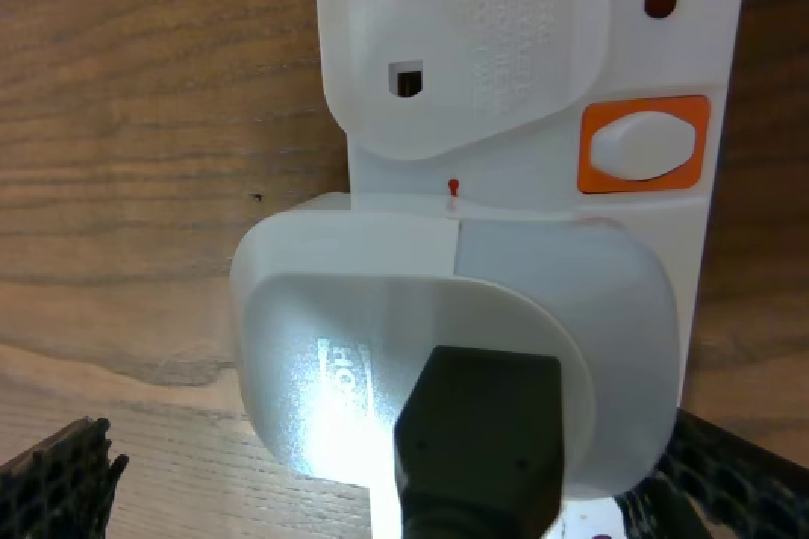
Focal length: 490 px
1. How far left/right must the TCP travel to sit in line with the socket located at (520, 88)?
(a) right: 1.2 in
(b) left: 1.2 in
a
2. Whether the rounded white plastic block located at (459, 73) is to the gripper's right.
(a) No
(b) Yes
b
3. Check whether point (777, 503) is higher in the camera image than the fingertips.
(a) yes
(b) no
b
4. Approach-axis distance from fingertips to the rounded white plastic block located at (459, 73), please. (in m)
0.019 m
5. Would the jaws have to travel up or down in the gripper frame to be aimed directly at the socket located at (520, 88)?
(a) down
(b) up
b
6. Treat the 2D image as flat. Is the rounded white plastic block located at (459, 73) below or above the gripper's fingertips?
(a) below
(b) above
b
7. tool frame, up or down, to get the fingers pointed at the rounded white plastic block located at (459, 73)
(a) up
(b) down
a
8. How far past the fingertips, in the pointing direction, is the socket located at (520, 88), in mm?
16 mm
